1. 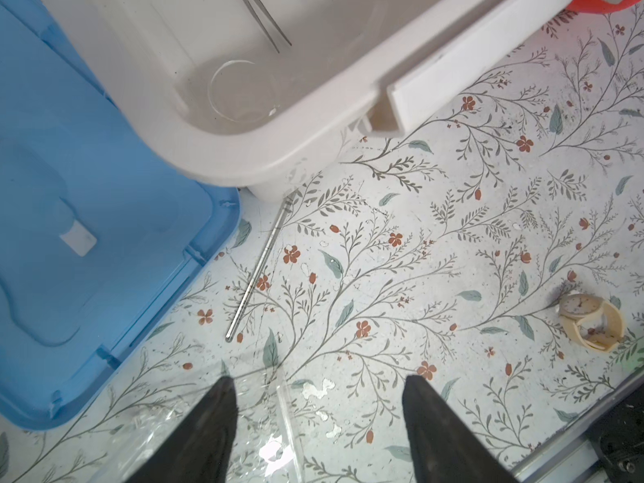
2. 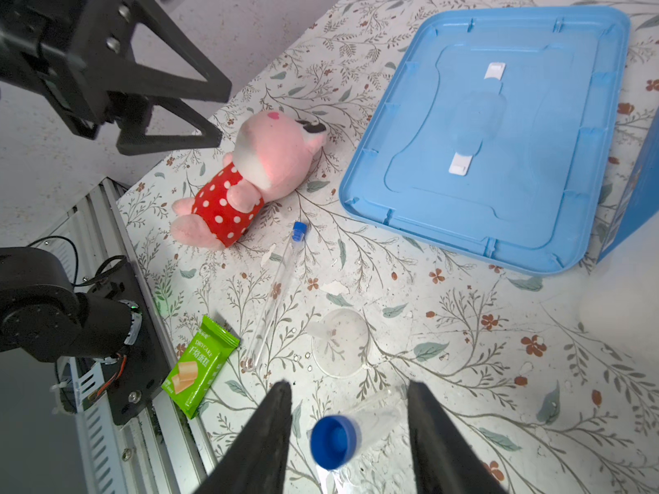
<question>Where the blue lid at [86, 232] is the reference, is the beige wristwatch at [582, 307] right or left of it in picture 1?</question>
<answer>Right.</answer>
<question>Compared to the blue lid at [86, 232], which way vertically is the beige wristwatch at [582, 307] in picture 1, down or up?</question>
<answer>Down.</answer>
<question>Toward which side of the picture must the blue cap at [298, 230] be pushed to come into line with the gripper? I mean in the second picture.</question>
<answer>Right.</answer>
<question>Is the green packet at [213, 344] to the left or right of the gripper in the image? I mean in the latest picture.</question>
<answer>Left.</answer>
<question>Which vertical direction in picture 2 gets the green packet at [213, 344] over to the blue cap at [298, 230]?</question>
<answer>Up.</answer>
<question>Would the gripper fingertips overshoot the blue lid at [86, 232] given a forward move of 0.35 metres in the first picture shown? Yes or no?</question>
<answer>Yes.</answer>
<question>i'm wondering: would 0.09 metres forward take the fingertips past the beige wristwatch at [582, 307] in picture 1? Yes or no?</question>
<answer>No.</answer>
